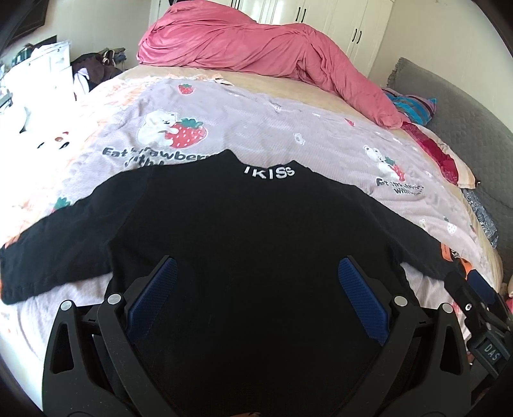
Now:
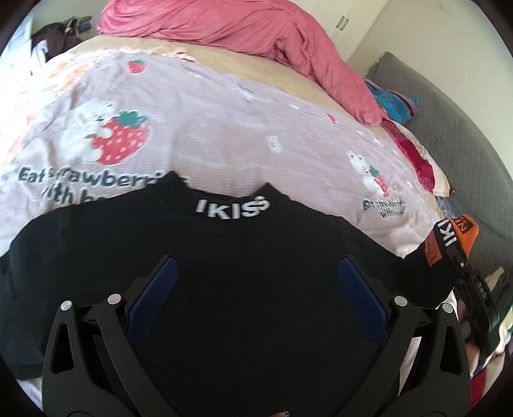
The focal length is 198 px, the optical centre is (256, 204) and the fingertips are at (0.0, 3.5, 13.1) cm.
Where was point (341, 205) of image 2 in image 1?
[356, 180]
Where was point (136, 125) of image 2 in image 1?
[196, 127]
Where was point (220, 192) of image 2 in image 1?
[259, 166]
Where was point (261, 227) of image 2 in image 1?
[289, 185]
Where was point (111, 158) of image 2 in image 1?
[180, 145]
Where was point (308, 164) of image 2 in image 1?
[327, 152]
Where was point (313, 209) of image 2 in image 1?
[330, 179]
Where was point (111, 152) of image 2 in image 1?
[179, 142]
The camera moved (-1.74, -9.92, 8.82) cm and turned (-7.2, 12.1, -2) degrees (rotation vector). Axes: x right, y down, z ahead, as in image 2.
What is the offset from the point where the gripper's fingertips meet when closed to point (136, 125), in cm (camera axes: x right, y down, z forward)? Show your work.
Match in image 1: (196, 127)
Lens distortion: too large to triangulate
Estimated depth: about 24.6 cm
Right of the camera: about -18.4 cm
Down from the camera: about -12.1 cm
Offset = (right, down, depth) - fingertips = (-18.4, -12.1, 24.6) - (0.0, 3.5, 13.1) = (-18.4, -15.6, 11.5) cm
Between the fingers? no
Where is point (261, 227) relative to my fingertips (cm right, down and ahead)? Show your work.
Match in image 1: (289, 185)
Lens distortion: small
Without the rotation = (289, 185) rotated by (7.2, -12.1, 2) degrees = (248, 160)
Parallax in y = 160 - 227 = -67 px
Pixels from centre = 160 - 204 = -44 px
Depth = (focal length * move down - pixels from centre * move ahead) / parallax = (198 * (-9.92) - (-44) * 8.82) / (-67) = (-1964.16 - (-388.08)) / (-67) = -1576.08 / (-67) = 23.5 cm
Right of the camera = (x - centre x) * depth / focal length = (261 - 256) * 23.5 / 198 = 0.6 cm
Down from the camera = (y - centre y) * depth / focal length = (227 - 204) * 23.5 / 198 = 2.7 cm
Offset = (right, down, depth) - fingertips = (0.6, 2.7, 23.5) - (0.0, 3.5, 13.1) = (0.6, -0.8, 10.4) cm
Between the fingers? no
